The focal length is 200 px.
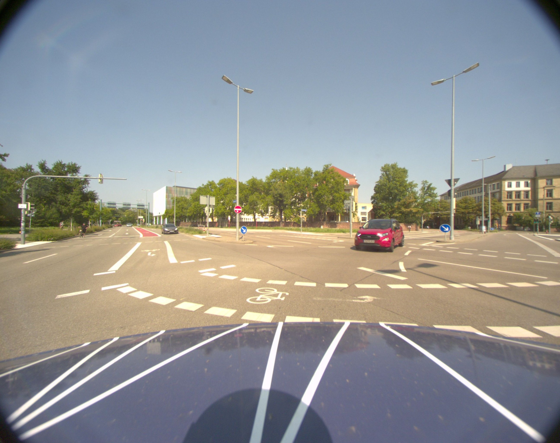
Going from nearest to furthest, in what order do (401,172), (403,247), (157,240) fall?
1. (403,247)
2. (157,240)
3. (401,172)

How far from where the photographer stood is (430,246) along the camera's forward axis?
13.0 m

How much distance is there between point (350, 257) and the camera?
30.5ft

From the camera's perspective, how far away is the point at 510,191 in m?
73.9

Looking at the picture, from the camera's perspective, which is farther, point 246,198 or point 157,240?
point 246,198

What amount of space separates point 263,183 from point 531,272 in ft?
195

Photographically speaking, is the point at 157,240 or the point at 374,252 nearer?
the point at 374,252

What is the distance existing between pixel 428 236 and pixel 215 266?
29329 mm

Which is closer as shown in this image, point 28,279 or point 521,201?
point 28,279

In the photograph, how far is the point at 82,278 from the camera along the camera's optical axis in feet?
20.4

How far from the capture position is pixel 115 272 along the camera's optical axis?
6936 millimetres

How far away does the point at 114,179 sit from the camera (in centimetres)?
1758

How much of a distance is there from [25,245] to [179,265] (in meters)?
16.6

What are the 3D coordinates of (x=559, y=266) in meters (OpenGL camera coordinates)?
(9.95, -1.53, -7.03)

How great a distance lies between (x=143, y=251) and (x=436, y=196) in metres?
71.6

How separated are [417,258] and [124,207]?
69.5 meters

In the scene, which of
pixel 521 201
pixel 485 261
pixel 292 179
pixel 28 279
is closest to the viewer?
pixel 28 279

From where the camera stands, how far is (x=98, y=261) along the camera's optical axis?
8822 millimetres

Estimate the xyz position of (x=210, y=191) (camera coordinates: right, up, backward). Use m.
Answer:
(-25.20, 11.34, -70.63)

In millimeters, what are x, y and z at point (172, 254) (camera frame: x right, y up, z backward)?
(-5813, -1665, -10535)

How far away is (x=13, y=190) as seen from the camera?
23318 millimetres

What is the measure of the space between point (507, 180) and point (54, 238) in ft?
396

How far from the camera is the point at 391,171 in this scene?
6512 cm
